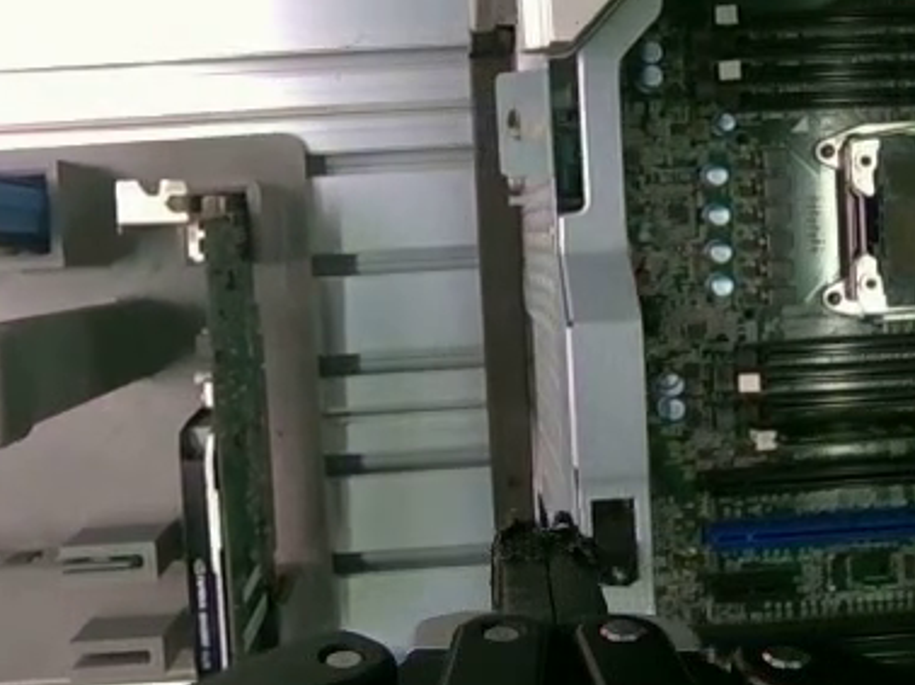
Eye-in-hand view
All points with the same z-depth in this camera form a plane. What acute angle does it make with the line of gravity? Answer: 84 deg.
